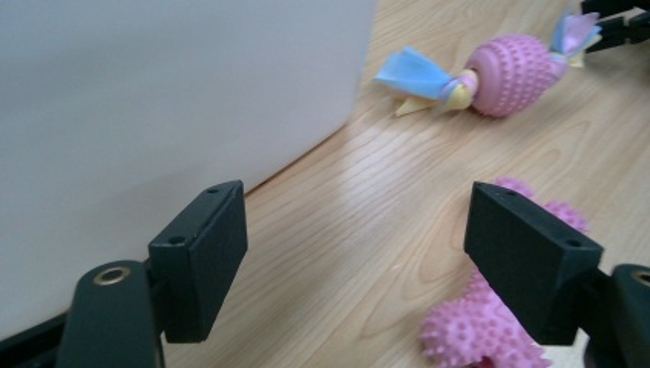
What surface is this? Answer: A light wood-grain surface
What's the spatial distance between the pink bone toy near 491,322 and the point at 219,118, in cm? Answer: 15.1 centimetres
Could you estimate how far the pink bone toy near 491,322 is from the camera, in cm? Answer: 15.0 centimetres
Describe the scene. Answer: Two black gripper fingers reach over a light wood-grain surface. A pink spiky toy lies partly behind the right finger, and a pink bumpy toy with pastel fabric ends lies farther back. A plain white object fills the upper left.
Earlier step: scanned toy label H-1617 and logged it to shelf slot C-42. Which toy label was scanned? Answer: The scanned toy label was H-1617.
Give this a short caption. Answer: Gripper above two pink textured toys
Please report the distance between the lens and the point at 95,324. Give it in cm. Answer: 5.1 centimetres
